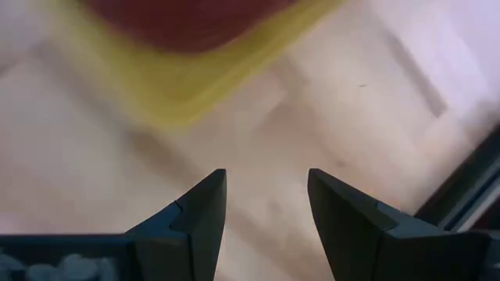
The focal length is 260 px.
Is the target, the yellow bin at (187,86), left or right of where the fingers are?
Left.

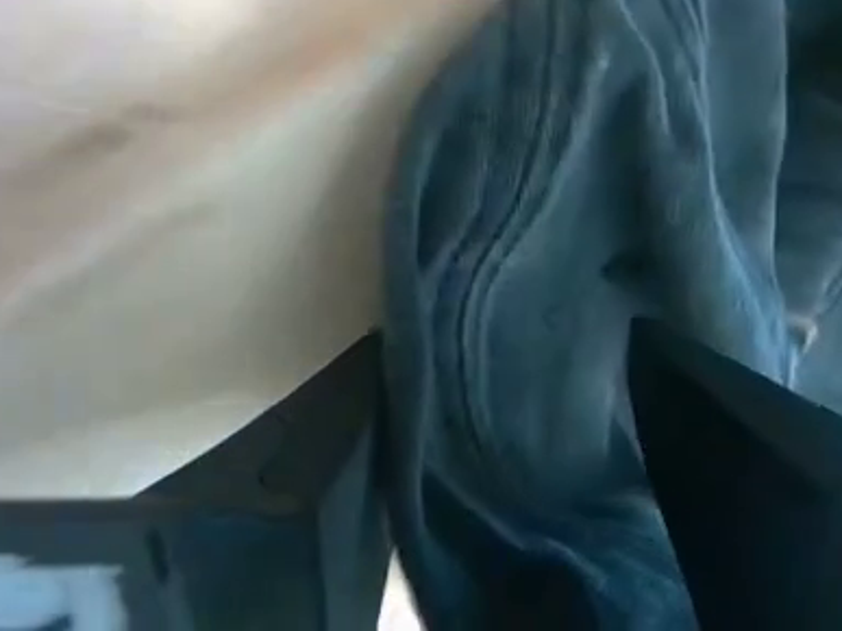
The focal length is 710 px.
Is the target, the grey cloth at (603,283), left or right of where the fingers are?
Right.

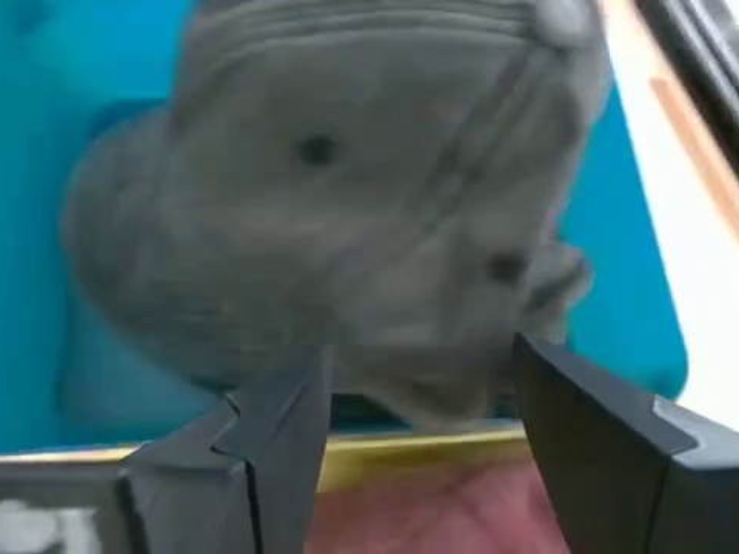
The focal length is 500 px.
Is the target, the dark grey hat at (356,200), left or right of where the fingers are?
Left.

